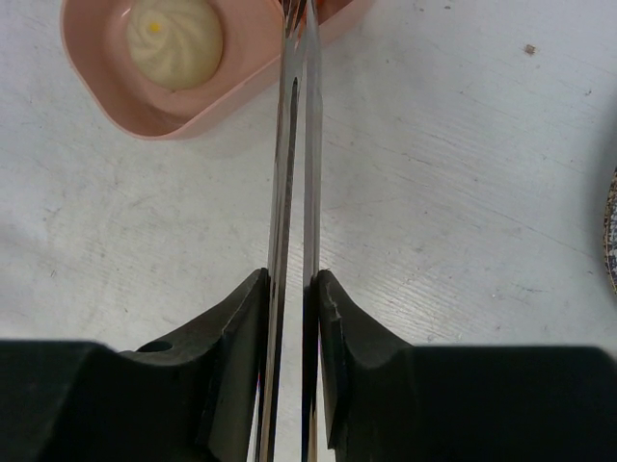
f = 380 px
The spot at column 144, row 289 is how far from the camera (millimeters)? Leave out the unit. -> 295
The spot at column 485, row 310 is how far from the camera (millimeters)? Leave out the unit. -> 262
The spot at column 521, row 64 is how far from the camera (millimeters)? Leave out the unit. -> 226
The spot at column 33, row 282 is how far from the camera (millimeters)? Leave out the unit. -> 307
The spot at column 194, row 257 is how far from the camera (millimeters)? Leave out the unit. -> 283
